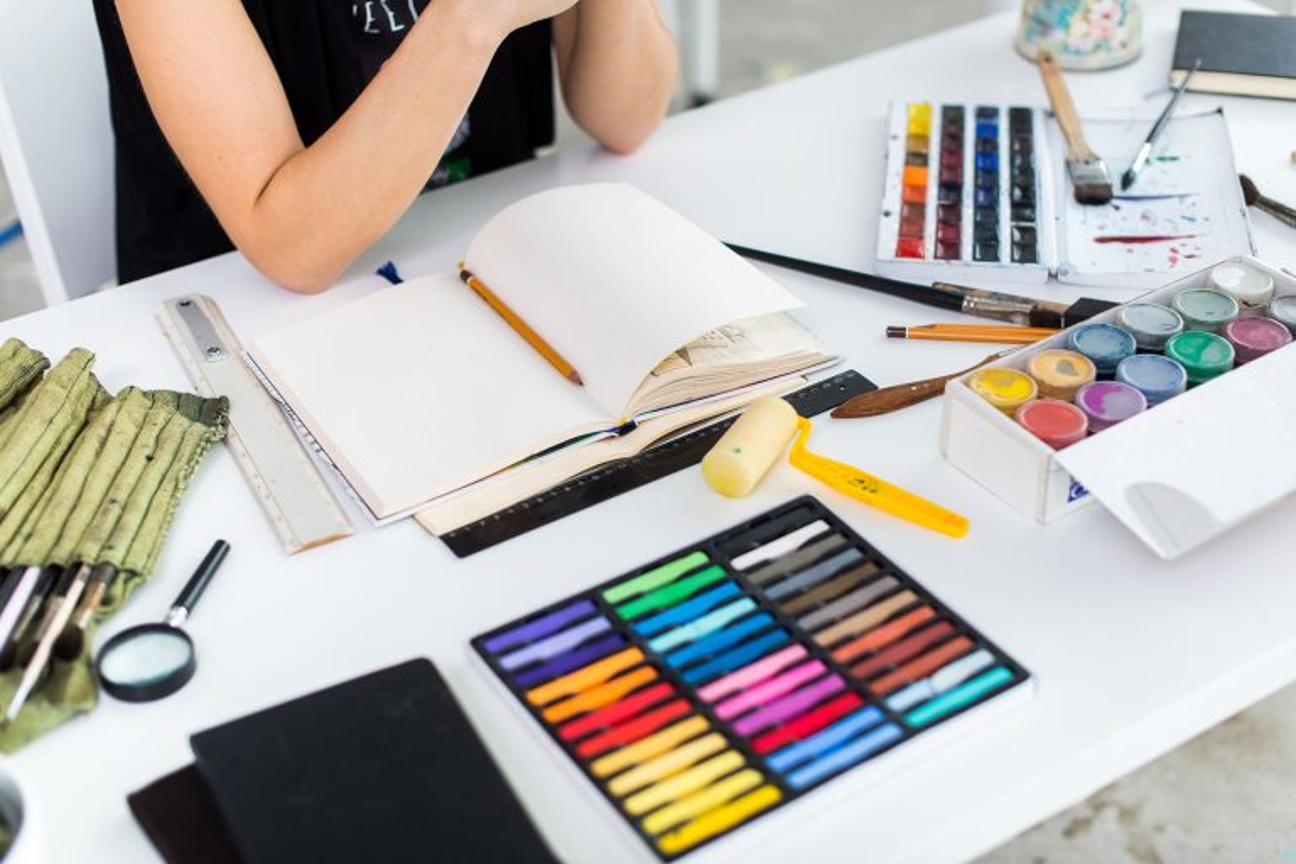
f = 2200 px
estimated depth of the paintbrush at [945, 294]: 4.6 feet.
